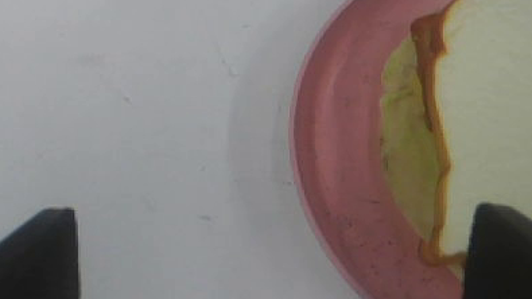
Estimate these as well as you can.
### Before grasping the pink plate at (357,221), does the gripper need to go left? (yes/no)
no

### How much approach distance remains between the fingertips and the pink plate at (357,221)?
roughly 17.8 cm

